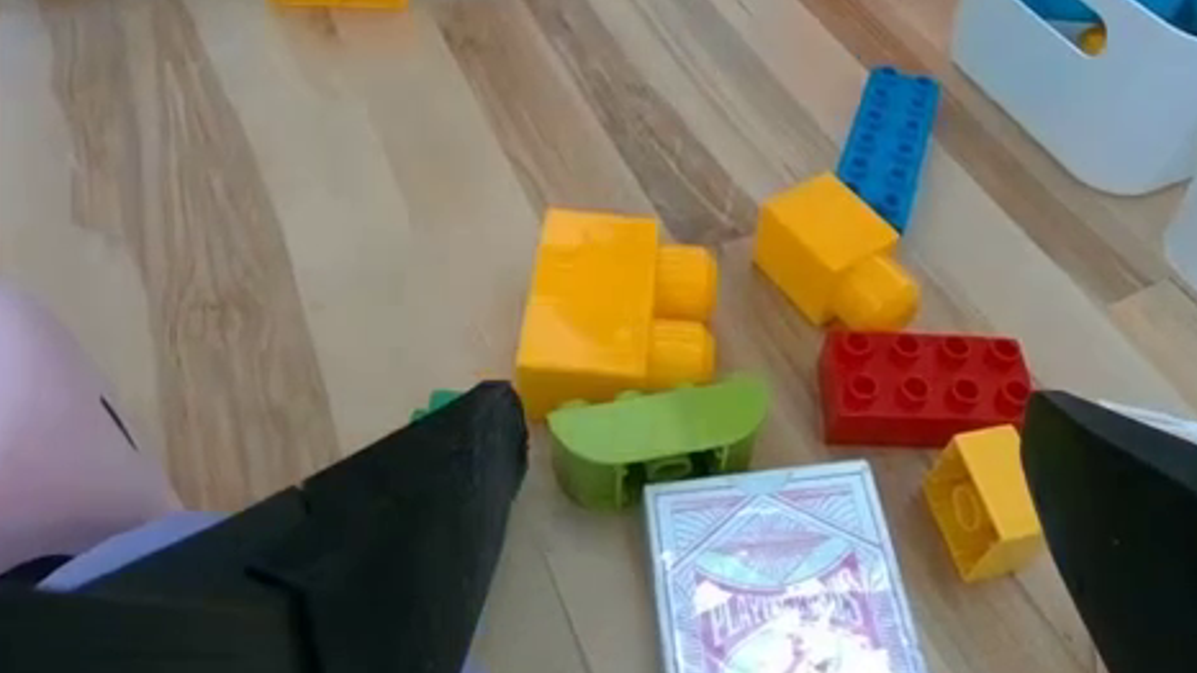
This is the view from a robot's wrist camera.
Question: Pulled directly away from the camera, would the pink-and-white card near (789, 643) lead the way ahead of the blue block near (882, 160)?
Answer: no

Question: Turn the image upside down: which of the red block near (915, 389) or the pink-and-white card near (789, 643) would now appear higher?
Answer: the pink-and-white card

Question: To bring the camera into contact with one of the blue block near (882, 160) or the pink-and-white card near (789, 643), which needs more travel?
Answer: the blue block

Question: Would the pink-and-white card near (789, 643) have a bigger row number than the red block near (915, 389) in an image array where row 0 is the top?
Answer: yes

